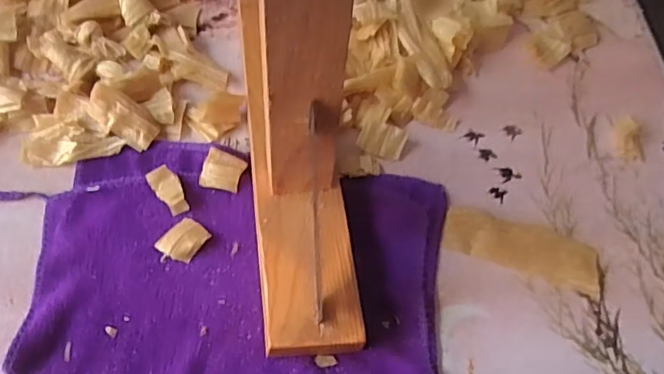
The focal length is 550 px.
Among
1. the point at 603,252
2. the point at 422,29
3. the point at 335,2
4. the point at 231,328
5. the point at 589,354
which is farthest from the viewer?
the point at 422,29

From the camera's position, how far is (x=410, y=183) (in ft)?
1.083

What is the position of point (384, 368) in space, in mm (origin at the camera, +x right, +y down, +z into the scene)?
(23, 88, 271)

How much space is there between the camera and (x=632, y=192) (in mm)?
354

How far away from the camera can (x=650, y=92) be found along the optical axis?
1.293 feet

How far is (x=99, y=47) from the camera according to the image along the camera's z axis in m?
0.353

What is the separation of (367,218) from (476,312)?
74mm

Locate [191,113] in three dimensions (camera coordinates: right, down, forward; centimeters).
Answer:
(-8.9, -4.6, 33.4)

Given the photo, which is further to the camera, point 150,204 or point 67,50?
point 67,50

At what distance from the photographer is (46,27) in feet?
1.200

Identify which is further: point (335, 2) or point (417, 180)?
point (417, 180)

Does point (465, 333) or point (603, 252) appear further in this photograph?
point (603, 252)

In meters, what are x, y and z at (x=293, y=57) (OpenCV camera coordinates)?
(-0.016, -0.049, 0.212)

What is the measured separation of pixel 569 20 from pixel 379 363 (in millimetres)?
275

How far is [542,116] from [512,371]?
0.540 ft

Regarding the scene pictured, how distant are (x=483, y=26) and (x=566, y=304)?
0.186 meters

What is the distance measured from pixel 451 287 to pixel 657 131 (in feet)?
0.563

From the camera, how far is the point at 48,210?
296mm

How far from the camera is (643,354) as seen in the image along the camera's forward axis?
0.302 metres

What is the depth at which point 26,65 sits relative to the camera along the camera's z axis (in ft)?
1.142

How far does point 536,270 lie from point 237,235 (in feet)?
0.524

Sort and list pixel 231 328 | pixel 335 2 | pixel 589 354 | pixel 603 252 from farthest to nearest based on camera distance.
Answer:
pixel 603 252 > pixel 589 354 > pixel 231 328 > pixel 335 2

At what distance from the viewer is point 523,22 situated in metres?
0.415
